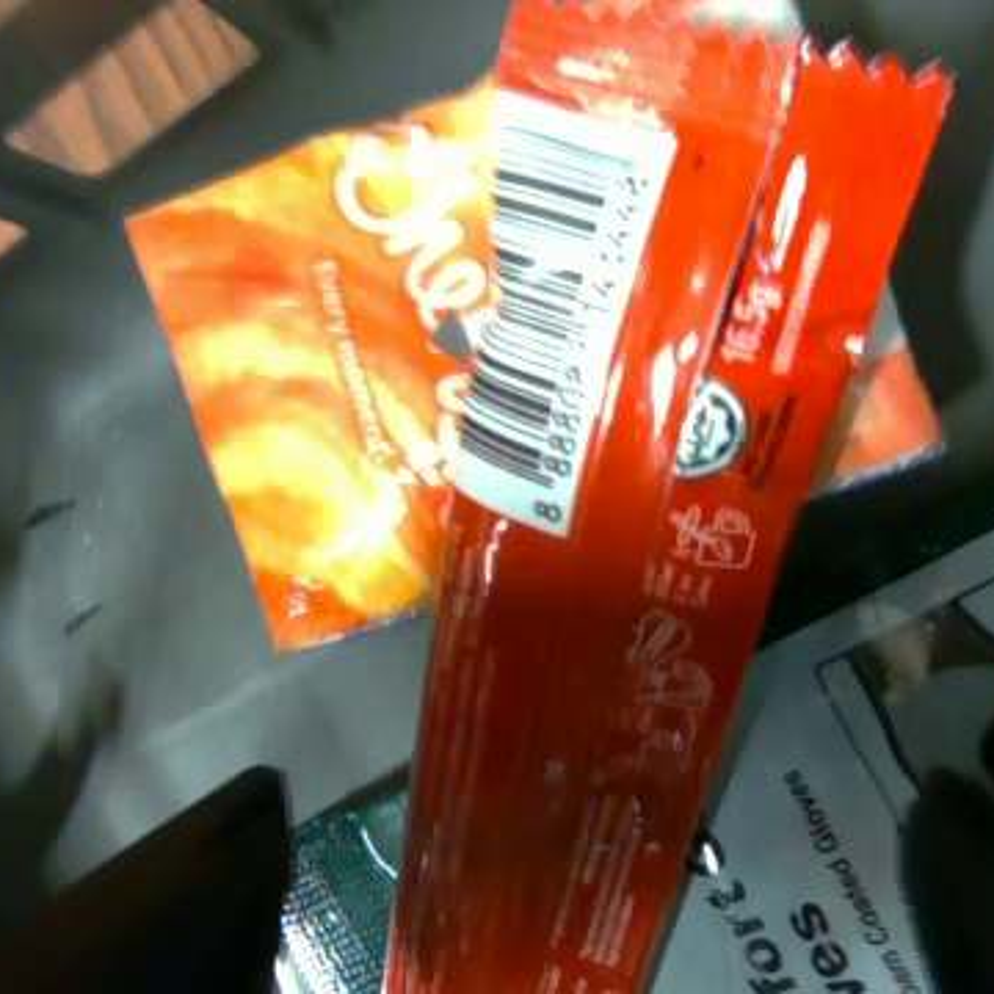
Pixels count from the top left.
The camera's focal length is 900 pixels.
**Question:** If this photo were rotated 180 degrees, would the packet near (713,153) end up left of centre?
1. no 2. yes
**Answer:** 2

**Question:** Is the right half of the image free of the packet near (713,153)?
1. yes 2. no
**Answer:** 2

